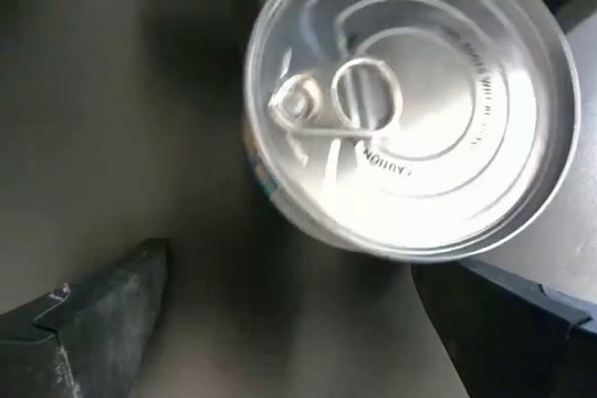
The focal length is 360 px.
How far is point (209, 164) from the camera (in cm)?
11.9
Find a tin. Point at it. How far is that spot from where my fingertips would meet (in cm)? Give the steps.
Where the fingertips would meet: at (298, 260), depth ≈ 10.9 cm
Tin: at (410, 122), depth ≈ 8.3 cm
Forward = object depth - fingertip depth = 8.3 - 10.9 = -2.6 cm
Right of the fingertips ≈ 2.3 cm
Down from the fingertips ≈ -3.6 cm
Straight-line distance = sqrt(forward^2 + right^2 + down^2) = sqrt((-2.6)^2 + 2.3^2 + (-3.6)^2) = 5.0 cm
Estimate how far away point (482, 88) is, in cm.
8.4
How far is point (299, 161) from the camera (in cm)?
7.8
